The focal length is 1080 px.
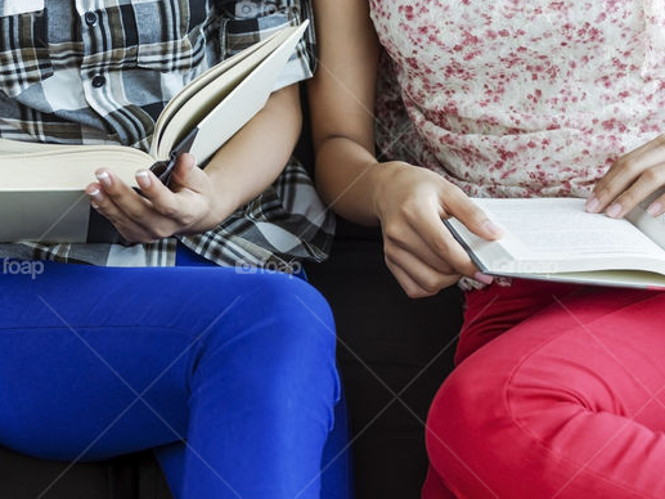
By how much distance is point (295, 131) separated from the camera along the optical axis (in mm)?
1226

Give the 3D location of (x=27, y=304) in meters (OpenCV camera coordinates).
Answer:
(-0.30, 0.05, 1.03)

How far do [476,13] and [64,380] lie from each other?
569 mm

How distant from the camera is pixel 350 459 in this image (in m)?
1.11

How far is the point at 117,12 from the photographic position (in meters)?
1.10

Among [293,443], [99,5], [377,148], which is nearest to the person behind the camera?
[293,443]

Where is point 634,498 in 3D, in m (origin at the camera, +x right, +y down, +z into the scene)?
(0.25, 0.20, 0.90)

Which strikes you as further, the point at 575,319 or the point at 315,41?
the point at 315,41

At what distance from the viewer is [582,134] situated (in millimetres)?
1192

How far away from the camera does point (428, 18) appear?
45.8 inches

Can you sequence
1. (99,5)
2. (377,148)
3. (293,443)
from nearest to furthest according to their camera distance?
(293,443) → (99,5) → (377,148)

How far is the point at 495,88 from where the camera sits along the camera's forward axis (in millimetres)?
1204

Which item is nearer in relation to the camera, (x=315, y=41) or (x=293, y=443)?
(x=293, y=443)

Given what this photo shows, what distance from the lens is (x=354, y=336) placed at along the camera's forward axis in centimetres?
126

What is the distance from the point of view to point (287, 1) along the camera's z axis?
3.90ft

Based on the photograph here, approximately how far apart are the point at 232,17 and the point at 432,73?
228 mm

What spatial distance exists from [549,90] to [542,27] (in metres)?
0.07

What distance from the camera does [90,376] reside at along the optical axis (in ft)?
3.29

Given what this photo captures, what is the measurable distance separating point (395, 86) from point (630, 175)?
352mm

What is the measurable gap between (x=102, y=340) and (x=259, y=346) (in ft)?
0.54

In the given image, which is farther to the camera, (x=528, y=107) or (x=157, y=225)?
(x=528, y=107)

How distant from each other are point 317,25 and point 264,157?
180 mm

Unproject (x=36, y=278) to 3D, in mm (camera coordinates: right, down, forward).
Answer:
(-294, 29, 1055)
